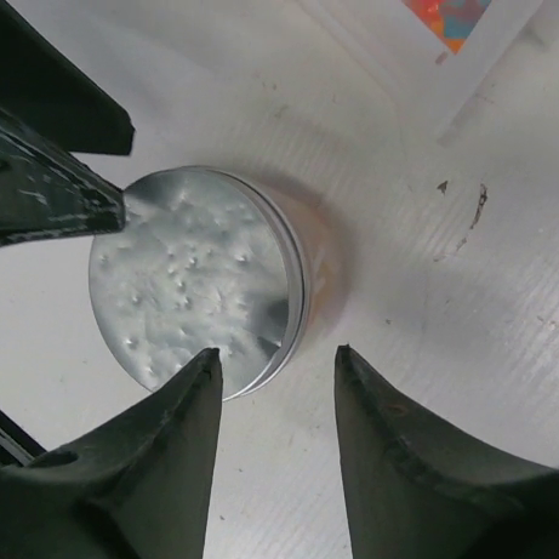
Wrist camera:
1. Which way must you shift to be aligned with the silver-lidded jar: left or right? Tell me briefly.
From what I can see, left.
